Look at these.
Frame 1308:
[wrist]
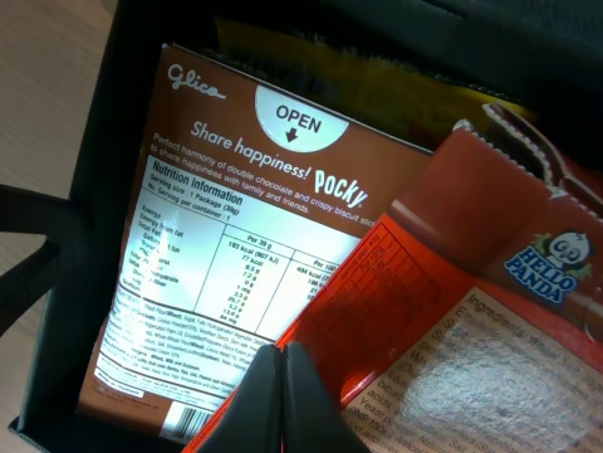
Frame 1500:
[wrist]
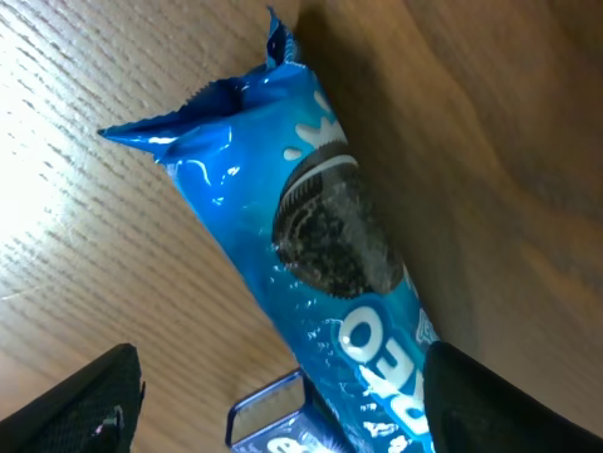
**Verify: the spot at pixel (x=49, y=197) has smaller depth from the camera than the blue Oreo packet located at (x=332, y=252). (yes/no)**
no

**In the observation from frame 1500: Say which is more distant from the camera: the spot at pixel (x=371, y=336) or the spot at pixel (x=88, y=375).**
the spot at pixel (x=371, y=336)

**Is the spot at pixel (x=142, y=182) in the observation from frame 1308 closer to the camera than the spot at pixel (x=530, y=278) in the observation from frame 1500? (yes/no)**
yes

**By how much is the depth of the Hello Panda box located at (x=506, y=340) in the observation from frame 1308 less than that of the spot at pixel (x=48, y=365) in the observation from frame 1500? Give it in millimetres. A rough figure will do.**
60 mm

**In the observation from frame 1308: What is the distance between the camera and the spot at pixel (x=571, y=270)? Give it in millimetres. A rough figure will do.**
approx. 90 mm

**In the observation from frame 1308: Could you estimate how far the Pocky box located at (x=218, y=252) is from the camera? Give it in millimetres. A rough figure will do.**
approx. 116 mm

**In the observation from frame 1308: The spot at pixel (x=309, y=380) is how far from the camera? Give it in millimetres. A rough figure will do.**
approx. 73 mm

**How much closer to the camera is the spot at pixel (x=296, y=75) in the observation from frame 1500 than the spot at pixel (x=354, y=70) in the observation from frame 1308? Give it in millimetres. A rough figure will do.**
47 mm

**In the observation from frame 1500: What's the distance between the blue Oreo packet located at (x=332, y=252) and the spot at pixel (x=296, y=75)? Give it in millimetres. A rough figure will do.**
approx. 41 mm

